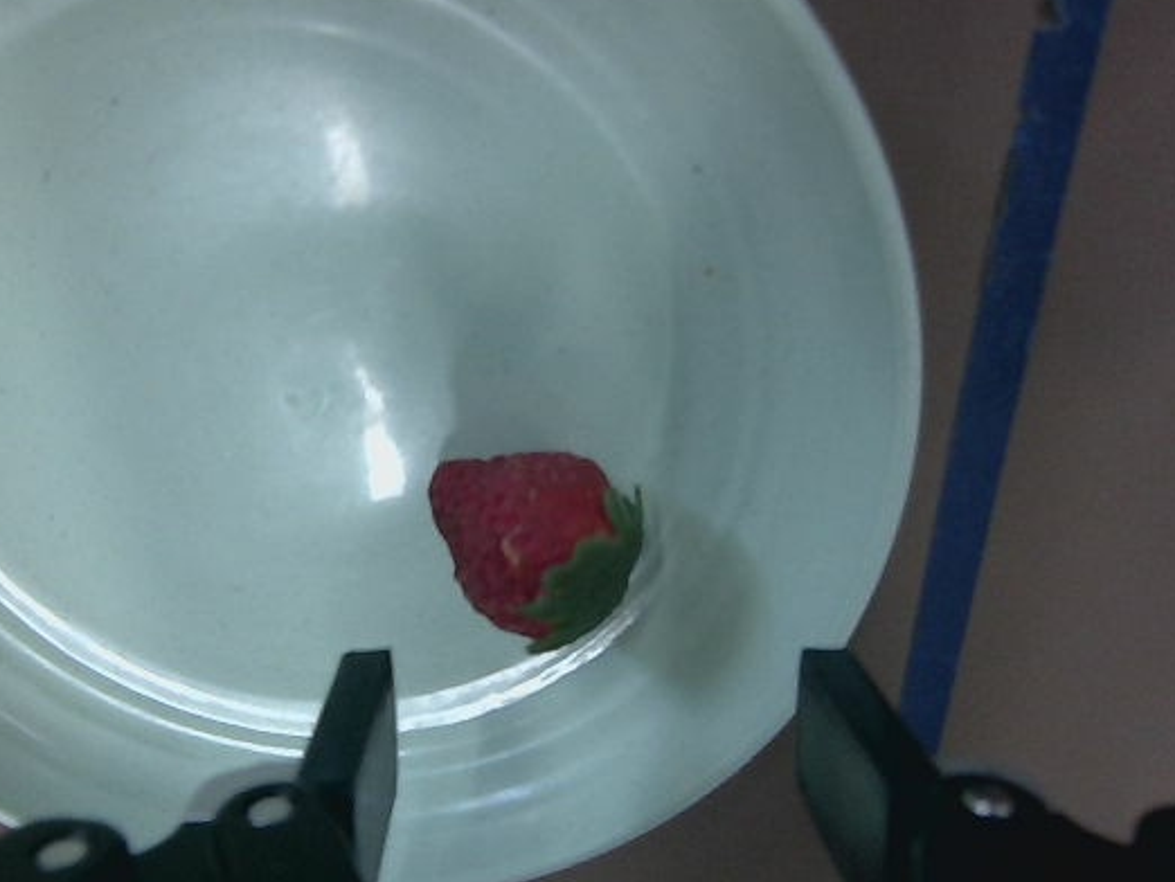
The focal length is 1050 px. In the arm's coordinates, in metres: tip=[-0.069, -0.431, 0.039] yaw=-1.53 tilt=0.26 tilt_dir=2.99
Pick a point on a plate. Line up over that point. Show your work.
Plate: pixel (201, 226)
Spot straight below the gripper: (598, 634)
Offset right in the picture ≈ -0.062 m
Offset up in the picture ≈ 0.065 m
Picture right, in the arm's axes = (cos(yaw), sin(yaw)) = (cos(-1.53), sin(-1.53)) = (0.041, -0.999)
Picture up, in the arm's axes = (-sin(yaw), cos(yaw)) = (0.999, 0.041)
Move = offset right × picture right + offset up × picture up = -0.062 × (0.041, -0.999) + 0.065 × (0.999, 0.041) = (0.062, 0.065) m
New position = tip + move = (-0.069, -0.431) + (0.062, 0.065) = (-0.007, -0.366) m
Length of the move = √(0.062² + 0.065²) = 0.090 m
Already lined up (within 0.02 m)? 0.090 ≥ 0.02, so no
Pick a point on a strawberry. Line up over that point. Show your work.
Strawberry: pixel (541, 536)
Spot straight below the gripper: (598, 634)
Offset right in the picture ≈ -0.009 m
Offset up in the picture ≈ 0.019 m
Picture right, in the arm's axes = (cos(yaw), sin(yaw)) = (cos(-1.53), sin(-1.53)) = (0.041, -0.999)
Picture up, in the arm's axes = (-sin(yaw), cos(yaw)) = (0.999, 0.041)
Move = offset right × picture right + offset up × picture up = -0.009 × (0.041, -0.999) + 0.019 × (0.999, 0.041) = (0.019, 0.010) m
New position = tip + move = (-0.069, -0.431) + (0.019, 0.010) = (-0.050, -0.421) m
Length of the move = √(0.019² + 0.010²) = 0.021 m
Already lined up (within 0.02 m)? 0.021 ≥ 0.02, so no
